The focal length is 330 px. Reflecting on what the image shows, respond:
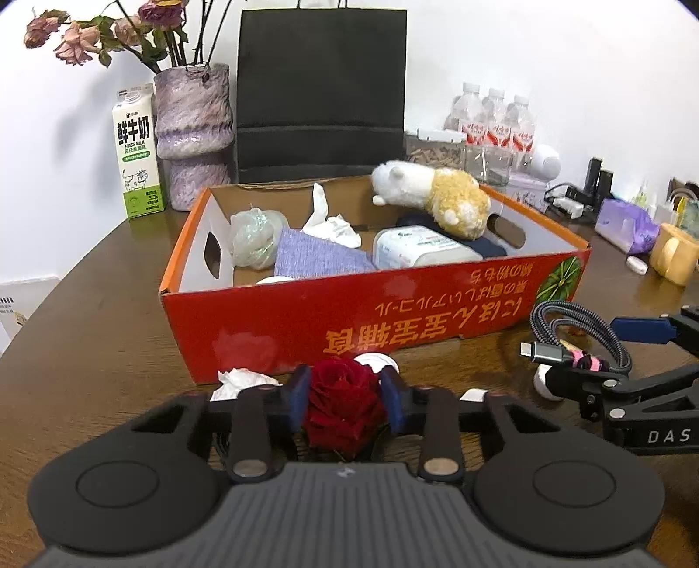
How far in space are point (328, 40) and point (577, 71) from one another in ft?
1.991

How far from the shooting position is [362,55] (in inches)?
15.45

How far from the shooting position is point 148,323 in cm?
24.3

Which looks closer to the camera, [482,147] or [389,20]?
[389,20]

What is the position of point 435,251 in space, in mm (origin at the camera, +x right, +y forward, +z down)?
(72, 259, -33)

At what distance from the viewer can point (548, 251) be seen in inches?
10.98

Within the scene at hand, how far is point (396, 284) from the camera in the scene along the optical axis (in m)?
0.183

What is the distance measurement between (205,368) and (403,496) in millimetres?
166

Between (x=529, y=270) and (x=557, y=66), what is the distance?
0.668 meters

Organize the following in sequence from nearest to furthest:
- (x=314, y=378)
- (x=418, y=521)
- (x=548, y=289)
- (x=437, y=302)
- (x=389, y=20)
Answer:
1. (x=418, y=521)
2. (x=314, y=378)
3. (x=437, y=302)
4. (x=548, y=289)
5. (x=389, y=20)

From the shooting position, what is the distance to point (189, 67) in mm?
353

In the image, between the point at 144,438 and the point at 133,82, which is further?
the point at 133,82

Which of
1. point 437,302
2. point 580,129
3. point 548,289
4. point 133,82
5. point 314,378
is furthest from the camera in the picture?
point 580,129

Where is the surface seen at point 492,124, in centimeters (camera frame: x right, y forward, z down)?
(28.2, 52.8, -32.6)

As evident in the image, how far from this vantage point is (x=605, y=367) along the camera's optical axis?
143mm

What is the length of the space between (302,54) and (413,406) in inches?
19.33

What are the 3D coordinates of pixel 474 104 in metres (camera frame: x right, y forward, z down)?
(0.242, 0.509, -0.354)

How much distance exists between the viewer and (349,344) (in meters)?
0.202

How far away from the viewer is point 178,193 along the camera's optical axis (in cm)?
47.4

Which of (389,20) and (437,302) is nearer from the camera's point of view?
(437,302)

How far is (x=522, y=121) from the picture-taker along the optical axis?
53.2 centimetres

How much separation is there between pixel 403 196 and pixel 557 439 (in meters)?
0.313

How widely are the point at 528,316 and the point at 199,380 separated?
10.11 inches
